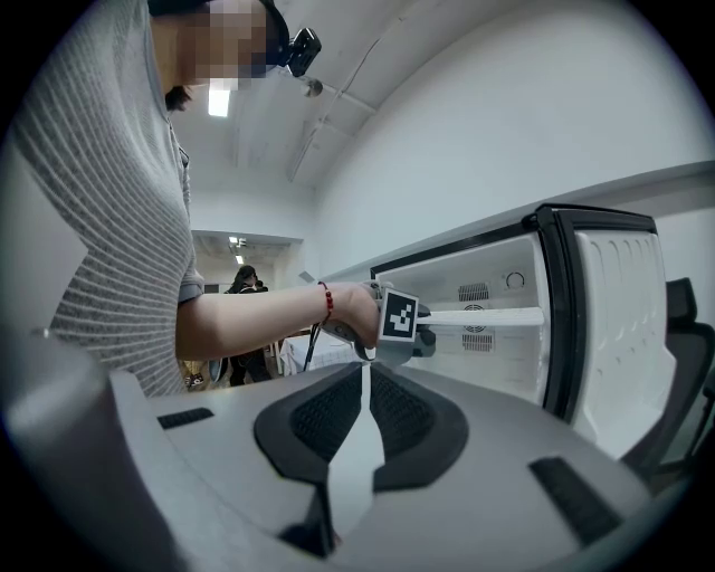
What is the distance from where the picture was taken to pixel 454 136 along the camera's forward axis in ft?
2.553

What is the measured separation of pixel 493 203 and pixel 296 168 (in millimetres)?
2444

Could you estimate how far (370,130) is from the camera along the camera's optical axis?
1.412 m

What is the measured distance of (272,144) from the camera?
67.70 inches

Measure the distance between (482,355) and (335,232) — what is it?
1871mm

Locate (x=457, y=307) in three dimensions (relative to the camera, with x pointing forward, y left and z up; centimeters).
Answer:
(48.0, -30.5, -7.6)

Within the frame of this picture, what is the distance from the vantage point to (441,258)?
0.317 m

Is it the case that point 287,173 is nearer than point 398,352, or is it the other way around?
point 398,352

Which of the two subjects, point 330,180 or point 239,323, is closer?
point 239,323

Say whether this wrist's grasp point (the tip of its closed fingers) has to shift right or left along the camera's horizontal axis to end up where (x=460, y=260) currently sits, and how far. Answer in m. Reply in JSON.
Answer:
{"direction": "right", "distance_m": 0.220}

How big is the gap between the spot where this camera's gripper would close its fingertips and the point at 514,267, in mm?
480

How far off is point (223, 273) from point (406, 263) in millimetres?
5791

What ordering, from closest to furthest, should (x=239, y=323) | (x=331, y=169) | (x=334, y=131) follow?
(x=239, y=323) < (x=334, y=131) < (x=331, y=169)

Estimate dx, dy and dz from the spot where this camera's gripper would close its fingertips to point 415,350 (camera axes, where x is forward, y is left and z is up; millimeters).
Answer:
(83, -74, -27)

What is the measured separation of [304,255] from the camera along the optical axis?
237.8 cm

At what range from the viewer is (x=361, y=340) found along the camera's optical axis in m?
0.226

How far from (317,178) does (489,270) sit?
9.016 ft

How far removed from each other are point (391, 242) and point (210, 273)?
5473 millimetres

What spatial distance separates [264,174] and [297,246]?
4.065 feet

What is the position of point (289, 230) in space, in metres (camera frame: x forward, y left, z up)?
(2.292, 1.006, 0.764)

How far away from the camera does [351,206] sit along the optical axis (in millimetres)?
1699

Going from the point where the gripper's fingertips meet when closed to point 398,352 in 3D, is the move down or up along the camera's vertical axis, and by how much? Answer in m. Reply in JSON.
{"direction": "down", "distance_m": 0.024}

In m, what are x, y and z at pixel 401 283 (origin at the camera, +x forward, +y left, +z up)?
(0.523, -0.133, 0.000)

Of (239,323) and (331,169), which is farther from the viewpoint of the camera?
(331,169)

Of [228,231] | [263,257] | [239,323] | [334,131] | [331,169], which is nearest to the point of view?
[239,323]

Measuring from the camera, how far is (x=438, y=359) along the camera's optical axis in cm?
52.7

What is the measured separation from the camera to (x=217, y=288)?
430.4 centimetres
